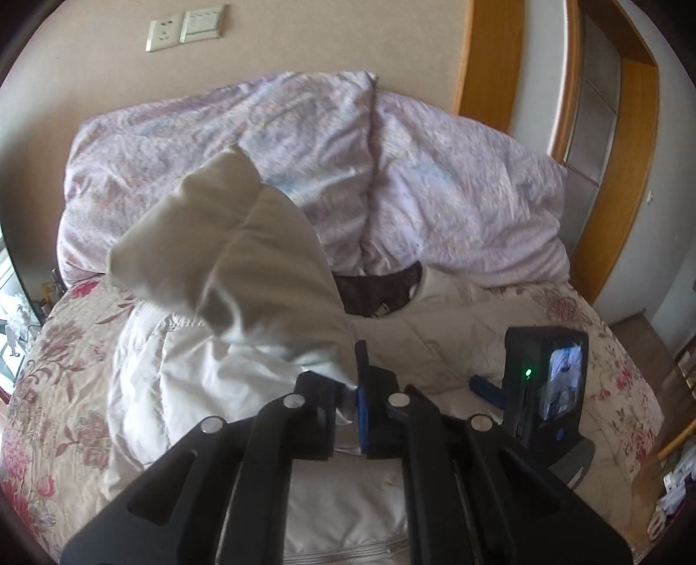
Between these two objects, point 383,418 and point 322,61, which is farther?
point 322,61

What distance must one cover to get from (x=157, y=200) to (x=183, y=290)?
40.3 centimetres

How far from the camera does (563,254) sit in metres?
0.517

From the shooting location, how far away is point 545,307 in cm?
44.3

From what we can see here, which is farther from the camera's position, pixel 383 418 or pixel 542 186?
pixel 542 186

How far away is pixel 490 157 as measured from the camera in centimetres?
42.5

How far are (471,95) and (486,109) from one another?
0.169 feet

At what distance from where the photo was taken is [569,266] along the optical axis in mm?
534

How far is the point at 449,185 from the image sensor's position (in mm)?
416

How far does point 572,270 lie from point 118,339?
2.020 metres

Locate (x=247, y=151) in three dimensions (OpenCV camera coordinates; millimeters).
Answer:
(-152, -205, 355)

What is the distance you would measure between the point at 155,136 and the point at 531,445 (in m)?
0.577

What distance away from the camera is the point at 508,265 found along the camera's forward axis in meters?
0.471

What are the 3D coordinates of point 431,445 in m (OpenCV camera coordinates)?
(0.021, 0.040, 0.056)

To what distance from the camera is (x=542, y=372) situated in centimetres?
10.9

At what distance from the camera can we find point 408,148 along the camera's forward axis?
0.399 m

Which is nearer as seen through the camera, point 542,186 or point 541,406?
point 541,406

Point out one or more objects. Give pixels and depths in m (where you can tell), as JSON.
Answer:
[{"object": "heaped quilt", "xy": [435, 183], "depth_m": 0.422}, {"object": "bed", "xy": [57, 373]}, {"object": "wall socket", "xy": [162, 34]}, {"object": "sleeve", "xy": [244, 252]}]
